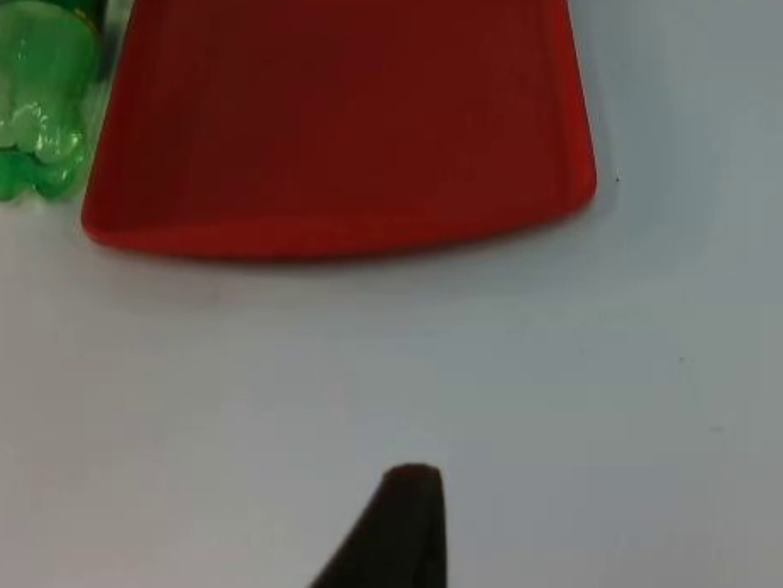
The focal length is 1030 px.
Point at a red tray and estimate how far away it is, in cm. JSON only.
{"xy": [346, 78], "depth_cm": 58.3}
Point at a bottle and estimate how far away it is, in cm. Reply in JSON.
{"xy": [19, 136], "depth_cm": 50.7}
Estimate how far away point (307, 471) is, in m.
0.428
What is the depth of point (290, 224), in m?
0.506
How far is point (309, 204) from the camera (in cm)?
52.1
